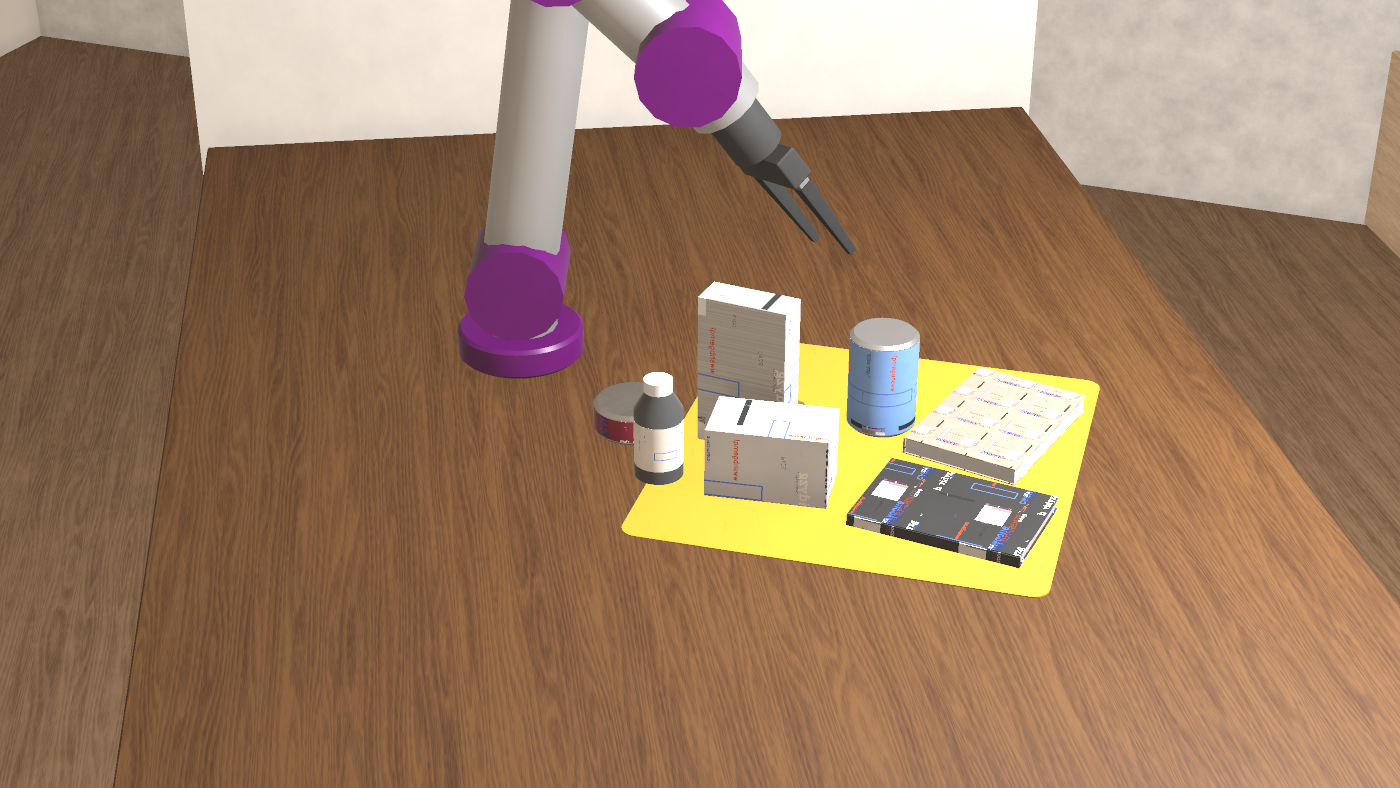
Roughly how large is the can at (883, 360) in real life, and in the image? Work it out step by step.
Real size ≈ 12.5 cm
Opposite edges: (880, 436), (885, 318)
Size in pixels = √((885 − 880)² + (436 − 318)²) = 118 px
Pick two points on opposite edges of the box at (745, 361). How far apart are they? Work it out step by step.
Real size ≈ 10.6 cm
Opposite edges: (698, 361), (798, 361)
Size in pixels = 798 − 698 = 100 px
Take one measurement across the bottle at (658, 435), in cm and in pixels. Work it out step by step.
Real size ≈ 11.8 cm
Opposite edges: (658, 372), (658, 484)
Size in pixels = 484 − 372 = 112 px
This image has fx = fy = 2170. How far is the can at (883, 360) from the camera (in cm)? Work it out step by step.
Distance from the camera = focal length × real size / size in pixels = 2170 × 12.5 / 118 = 229.9 cm
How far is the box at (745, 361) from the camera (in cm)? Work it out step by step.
Distance from the camera = focal length × real size / size in pixels = 2170 × 10.6 / 100 = 230.0 cm
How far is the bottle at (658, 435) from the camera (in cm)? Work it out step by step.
Distance from the camera = focal length × real size / size in pixels = 2170 × 11.8 / 112 = 228.6 cm
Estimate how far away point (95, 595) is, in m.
3.341
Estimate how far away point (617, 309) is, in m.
2.586
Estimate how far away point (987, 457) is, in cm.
224.0
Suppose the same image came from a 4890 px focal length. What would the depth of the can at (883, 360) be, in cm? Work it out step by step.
Distance from the camera = focal length × real size / size in pixels = 4890 × 12.5 / 118 = 518.0 cm
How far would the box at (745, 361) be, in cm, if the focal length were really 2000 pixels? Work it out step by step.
Distance from the camera = focal length × real size / size in pixels = 2000 × 10.6 / 100 = 212.0 cm
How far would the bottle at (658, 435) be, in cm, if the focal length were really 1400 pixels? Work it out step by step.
Distance from the camera = focal length × real size / size in pixels = 1400 × 11.8 / 112 = 147.5 cm
